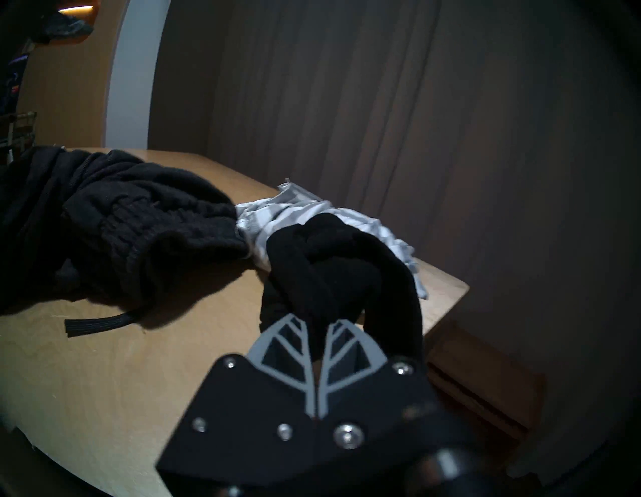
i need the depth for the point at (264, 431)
Roughly 5.2 cm.
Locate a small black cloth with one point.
(333, 264)
